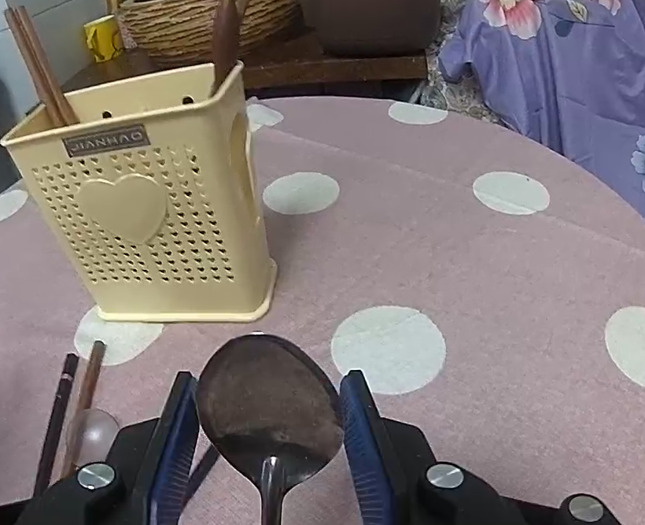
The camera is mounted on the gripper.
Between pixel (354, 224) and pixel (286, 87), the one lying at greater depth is pixel (286, 87).
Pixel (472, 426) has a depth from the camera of 0.244 metres.
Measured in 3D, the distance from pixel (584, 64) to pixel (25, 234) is 0.838 metres.
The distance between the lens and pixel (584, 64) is 0.667 metres.
